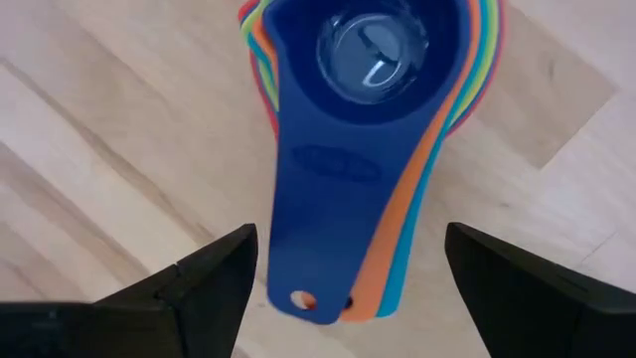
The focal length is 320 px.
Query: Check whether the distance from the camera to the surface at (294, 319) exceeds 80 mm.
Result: yes
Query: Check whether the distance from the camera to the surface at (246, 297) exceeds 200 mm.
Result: no
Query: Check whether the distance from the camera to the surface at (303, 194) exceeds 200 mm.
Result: no
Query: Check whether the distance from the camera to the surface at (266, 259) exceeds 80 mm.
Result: yes
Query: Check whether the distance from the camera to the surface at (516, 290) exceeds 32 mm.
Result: yes
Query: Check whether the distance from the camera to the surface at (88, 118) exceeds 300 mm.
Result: no
